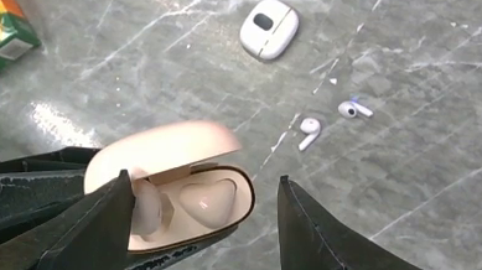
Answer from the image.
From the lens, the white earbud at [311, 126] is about 0.450 m away.
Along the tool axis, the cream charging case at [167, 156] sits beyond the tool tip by 0.008 m.
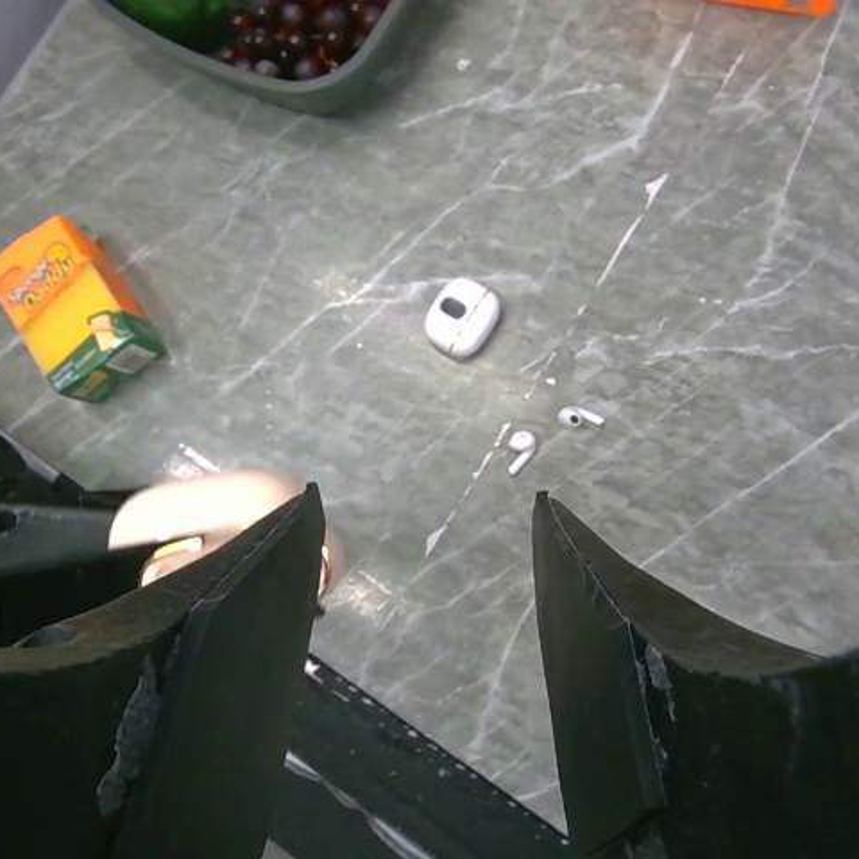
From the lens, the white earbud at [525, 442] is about 0.491 m away.
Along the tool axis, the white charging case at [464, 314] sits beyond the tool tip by 0.294 m.
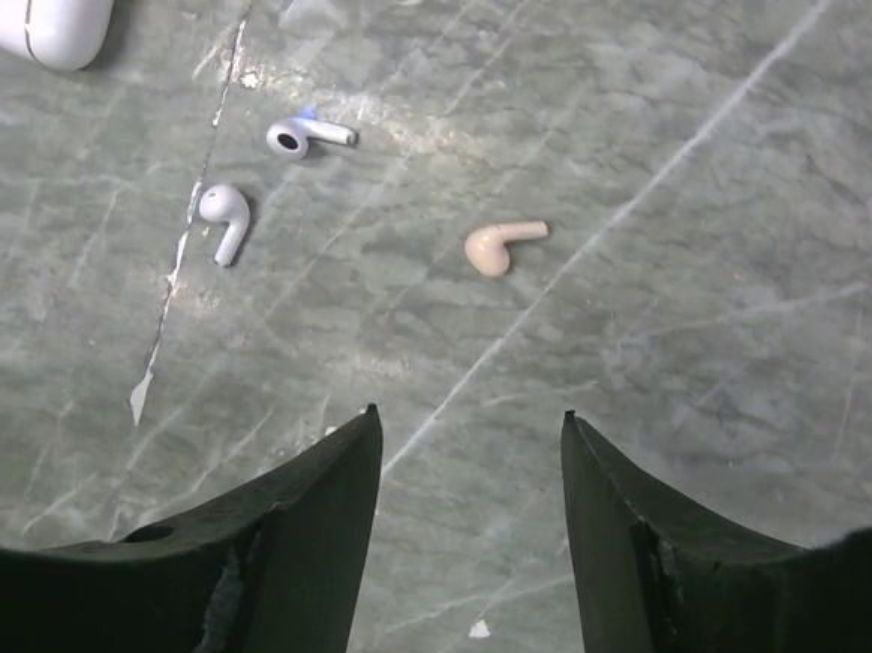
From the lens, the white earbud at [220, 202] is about 0.222 m away.
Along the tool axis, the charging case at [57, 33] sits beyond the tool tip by 0.139 m.
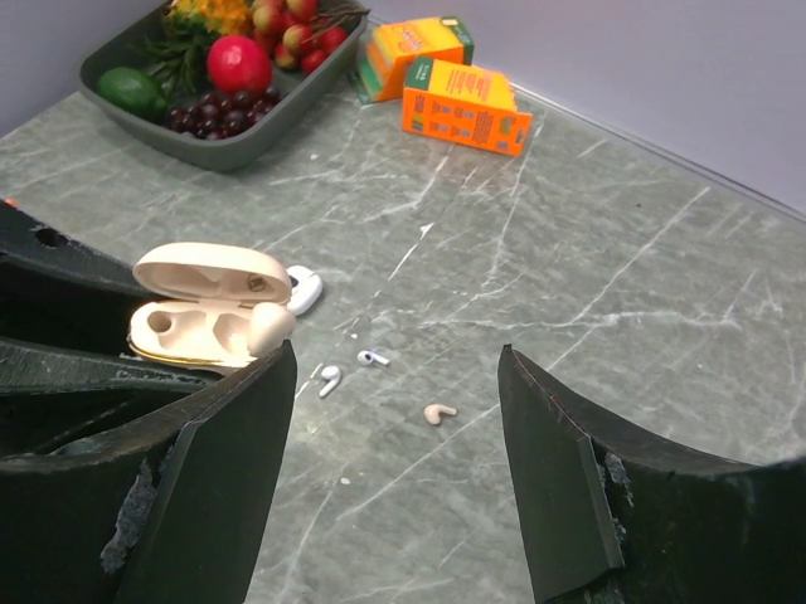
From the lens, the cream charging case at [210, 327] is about 0.171 m away.
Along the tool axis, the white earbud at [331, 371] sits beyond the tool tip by 0.170 m.
